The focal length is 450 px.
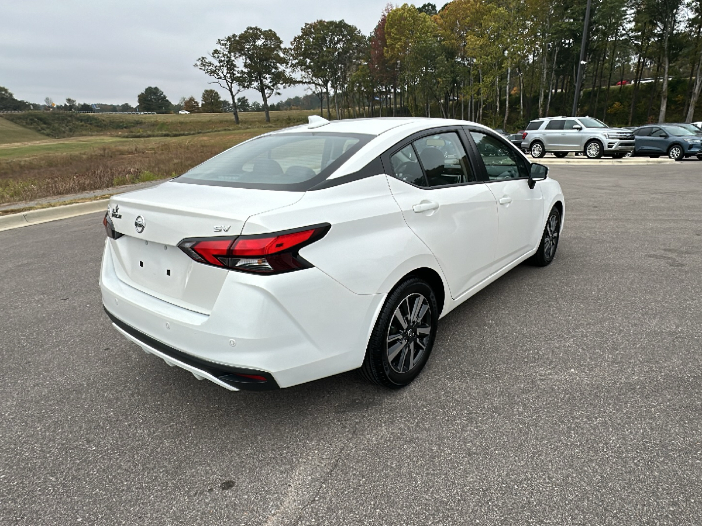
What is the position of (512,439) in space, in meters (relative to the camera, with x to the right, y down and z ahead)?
(0.84, 0.92, 2.27)

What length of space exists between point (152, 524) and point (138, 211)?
4.87ft

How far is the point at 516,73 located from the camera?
43.7 metres

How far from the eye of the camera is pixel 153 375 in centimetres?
312

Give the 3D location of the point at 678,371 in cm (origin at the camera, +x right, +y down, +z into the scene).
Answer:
(212, 70, 277)

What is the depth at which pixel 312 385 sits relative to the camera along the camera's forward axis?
291 centimetres

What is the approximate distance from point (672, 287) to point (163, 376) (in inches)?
180

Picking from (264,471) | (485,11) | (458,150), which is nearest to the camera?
(264,471)

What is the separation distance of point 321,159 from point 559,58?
51948 mm

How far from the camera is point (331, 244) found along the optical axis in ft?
7.19

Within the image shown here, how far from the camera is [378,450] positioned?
2288mm

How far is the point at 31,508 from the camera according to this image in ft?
6.77

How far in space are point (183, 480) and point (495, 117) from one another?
179 feet

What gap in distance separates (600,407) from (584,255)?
332 cm

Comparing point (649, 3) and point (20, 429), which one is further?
point (649, 3)

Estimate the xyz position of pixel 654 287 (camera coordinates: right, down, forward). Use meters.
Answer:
(2.98, 0.24, 4.20)

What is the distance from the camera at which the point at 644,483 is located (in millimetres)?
1937

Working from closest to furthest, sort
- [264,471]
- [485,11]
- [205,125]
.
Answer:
[264,471], [485,11], [205,125]

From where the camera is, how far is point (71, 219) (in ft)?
29.1

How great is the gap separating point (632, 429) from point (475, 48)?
143 ft

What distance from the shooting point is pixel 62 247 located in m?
6.56

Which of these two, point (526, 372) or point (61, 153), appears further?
point (61, 153)

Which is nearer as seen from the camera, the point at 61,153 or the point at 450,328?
the point at 450,328
